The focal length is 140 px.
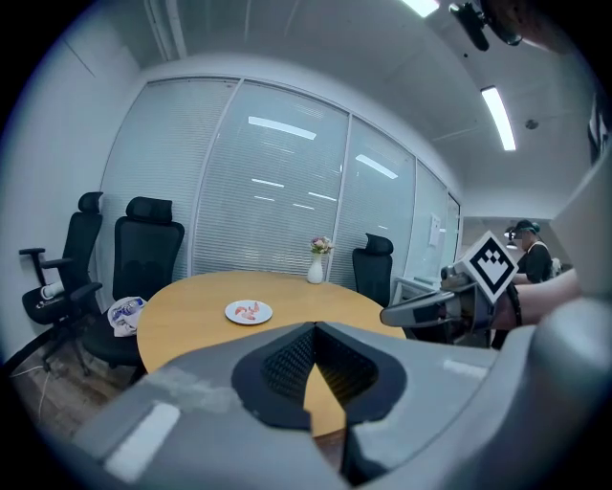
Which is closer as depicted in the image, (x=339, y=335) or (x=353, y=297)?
(x=339, y=335)

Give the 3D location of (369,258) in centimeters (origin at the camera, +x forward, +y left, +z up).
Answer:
(112.0, -49.7, -9.9)

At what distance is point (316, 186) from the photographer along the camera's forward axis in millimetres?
1093

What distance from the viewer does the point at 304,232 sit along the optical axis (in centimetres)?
110.1

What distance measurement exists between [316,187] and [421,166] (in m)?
1.652

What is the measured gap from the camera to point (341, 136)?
1.112 meters

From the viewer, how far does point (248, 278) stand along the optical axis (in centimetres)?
77.1

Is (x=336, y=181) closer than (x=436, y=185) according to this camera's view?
Yes

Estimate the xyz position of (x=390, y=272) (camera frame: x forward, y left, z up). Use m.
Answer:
(1.210, -0.754, -0.234)

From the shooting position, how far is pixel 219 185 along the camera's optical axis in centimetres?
87.6

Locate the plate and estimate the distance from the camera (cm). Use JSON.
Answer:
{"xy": [250, 313], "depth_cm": 42.5}

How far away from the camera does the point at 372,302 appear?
2.278 feet

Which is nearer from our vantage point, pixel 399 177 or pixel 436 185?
pixel 399 177

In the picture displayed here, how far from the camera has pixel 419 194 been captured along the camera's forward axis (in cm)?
151.8

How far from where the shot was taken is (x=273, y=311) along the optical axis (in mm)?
479

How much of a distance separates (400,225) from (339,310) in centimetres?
133.1

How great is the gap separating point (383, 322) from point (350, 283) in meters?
1.144

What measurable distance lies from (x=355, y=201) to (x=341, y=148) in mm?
495
